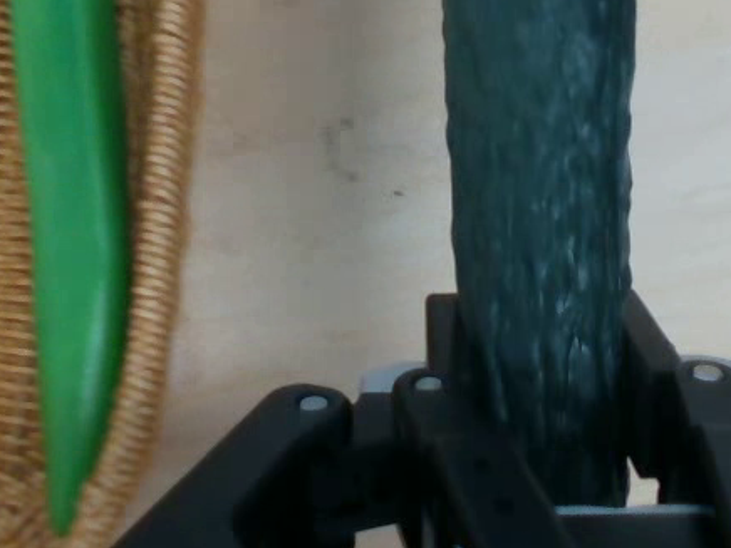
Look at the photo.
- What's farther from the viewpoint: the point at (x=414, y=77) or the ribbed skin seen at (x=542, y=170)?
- the point at (x=414, y=77)
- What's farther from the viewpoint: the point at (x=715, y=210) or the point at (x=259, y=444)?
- the point at (x=715, y=210)
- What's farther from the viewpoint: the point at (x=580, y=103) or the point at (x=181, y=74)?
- the point at (x=181, y=74)
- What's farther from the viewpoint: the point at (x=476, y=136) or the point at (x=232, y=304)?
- the point at (x=232, y=304)
